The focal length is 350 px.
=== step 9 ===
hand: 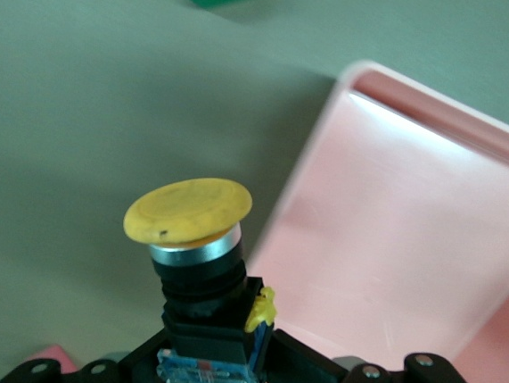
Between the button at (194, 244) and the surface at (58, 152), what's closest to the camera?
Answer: button at (194, 244)
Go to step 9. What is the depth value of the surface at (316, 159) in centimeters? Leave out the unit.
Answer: 30.7
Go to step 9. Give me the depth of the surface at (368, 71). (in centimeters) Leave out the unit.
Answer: 19.8
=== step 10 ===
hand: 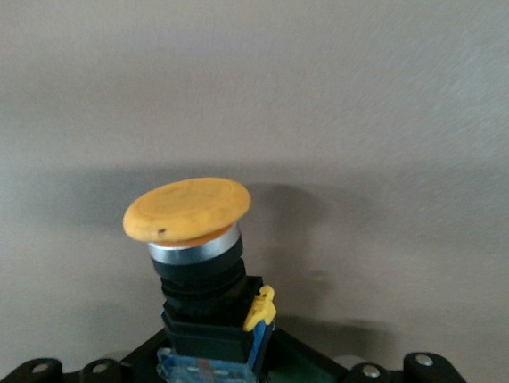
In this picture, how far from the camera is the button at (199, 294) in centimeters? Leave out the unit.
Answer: 9.7
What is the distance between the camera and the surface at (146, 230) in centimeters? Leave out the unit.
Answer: 9.1
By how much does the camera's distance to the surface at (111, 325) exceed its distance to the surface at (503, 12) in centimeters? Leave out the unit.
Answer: 6.5
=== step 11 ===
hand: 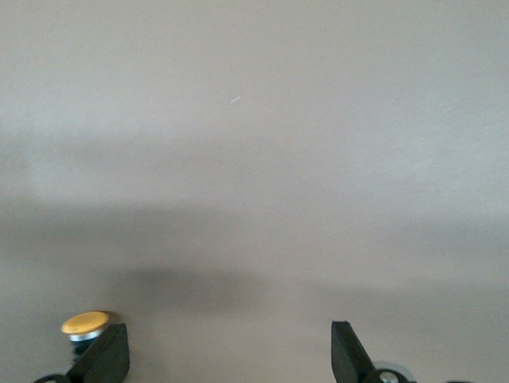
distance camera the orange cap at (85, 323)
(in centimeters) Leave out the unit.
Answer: 32.6
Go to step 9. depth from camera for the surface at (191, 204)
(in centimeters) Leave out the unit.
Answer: 10.1
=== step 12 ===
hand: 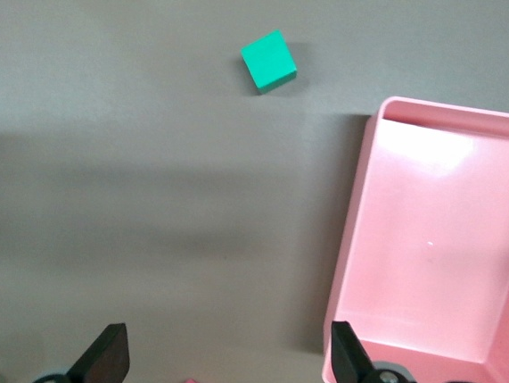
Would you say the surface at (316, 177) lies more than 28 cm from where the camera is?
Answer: Yes.
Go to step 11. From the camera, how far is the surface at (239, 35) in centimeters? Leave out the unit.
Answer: 32.5
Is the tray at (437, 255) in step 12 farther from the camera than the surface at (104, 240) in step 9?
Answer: Yes.
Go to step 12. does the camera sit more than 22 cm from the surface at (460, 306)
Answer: Yes.
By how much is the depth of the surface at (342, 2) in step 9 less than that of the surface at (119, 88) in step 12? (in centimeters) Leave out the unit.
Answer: 18.9
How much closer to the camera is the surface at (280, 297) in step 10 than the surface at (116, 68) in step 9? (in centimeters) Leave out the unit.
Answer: 16.3
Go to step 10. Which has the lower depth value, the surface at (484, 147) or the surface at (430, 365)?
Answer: surface at (430, 365)
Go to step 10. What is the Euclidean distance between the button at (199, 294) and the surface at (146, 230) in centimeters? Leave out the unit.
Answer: 2.4
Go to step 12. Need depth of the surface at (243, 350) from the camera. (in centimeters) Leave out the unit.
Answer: 49.5
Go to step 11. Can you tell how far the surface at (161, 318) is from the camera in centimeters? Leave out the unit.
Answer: 33.7
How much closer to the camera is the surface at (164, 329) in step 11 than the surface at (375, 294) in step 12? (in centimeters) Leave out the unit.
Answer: 12.4
